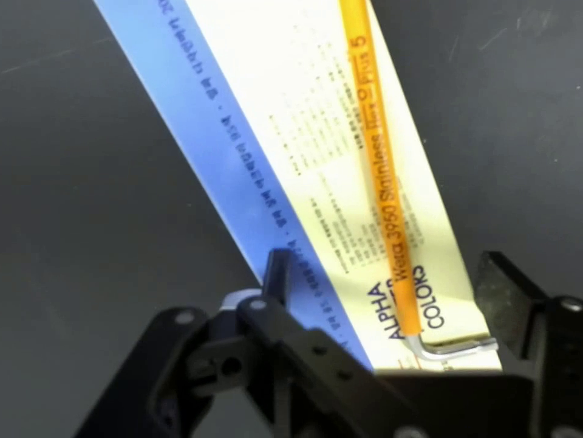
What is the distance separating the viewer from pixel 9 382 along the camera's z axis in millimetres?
254

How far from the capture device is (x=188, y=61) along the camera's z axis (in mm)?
142

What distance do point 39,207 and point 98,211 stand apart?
27mm

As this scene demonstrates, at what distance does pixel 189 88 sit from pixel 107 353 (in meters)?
0.165

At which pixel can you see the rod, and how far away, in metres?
(385, 183), 0.150 metres

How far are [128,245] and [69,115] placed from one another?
0.063 m

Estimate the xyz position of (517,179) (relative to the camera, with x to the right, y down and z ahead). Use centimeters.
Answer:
(10.0, -1.8, 19.5)

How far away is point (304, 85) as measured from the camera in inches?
5.62

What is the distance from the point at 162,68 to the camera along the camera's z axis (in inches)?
5.63

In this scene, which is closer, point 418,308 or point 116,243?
point 418,308

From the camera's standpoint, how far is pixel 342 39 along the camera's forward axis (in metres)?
0.137

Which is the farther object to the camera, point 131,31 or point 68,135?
point 68,135

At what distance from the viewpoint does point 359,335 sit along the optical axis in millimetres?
181

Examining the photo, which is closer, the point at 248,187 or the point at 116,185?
the point at 248,187

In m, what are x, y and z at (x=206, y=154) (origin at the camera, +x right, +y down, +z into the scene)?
(-0.029, -0.022, 0.155)

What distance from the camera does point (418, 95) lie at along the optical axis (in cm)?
18.3

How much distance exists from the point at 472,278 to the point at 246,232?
117 millimetres

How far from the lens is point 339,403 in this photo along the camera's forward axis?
0.078 metres
